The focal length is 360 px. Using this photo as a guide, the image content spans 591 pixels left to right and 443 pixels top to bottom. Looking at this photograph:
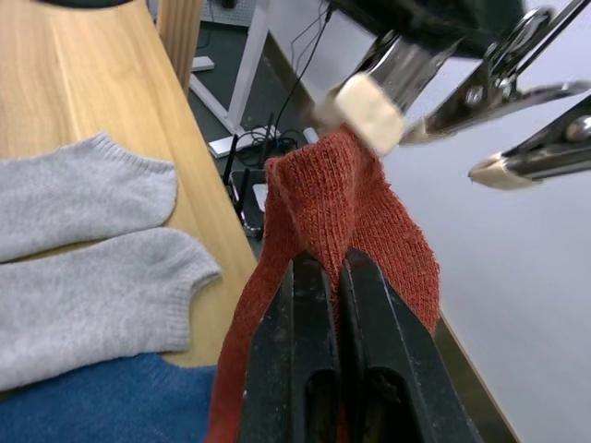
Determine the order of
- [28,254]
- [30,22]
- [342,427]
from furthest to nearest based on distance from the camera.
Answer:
[30,22] > [28,254] > [342,427]

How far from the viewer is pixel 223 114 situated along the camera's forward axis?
1350 mm

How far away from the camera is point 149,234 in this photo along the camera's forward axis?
9.56 inches

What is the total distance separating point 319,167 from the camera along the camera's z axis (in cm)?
9.5

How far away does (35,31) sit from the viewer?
0.335m

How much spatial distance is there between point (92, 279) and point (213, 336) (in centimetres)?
8.1

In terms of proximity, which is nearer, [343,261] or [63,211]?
[343,261]

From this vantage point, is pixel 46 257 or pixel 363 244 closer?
pixel 363 244

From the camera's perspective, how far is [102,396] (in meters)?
0.182

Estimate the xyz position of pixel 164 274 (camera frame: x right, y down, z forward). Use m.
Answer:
(-0.086, 0.036, 0.233)

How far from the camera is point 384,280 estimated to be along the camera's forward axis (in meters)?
0.077

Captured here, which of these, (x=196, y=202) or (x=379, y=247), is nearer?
(x=379, y=247)

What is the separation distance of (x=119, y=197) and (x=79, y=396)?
5.19 inches

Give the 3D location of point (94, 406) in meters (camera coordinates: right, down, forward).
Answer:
(-0.102, 0.094, 0.178)

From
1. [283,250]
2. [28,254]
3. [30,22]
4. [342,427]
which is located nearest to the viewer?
[342,427]

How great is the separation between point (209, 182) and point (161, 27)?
0.259 m

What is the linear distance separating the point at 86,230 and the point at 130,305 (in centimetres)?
6.0

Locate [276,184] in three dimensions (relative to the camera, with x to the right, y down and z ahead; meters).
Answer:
(-0.006, -0.010, 0.104)

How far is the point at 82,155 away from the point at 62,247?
7.9 cm

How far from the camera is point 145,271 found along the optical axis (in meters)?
0.228

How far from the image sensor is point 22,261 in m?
0.209

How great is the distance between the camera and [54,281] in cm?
20.3
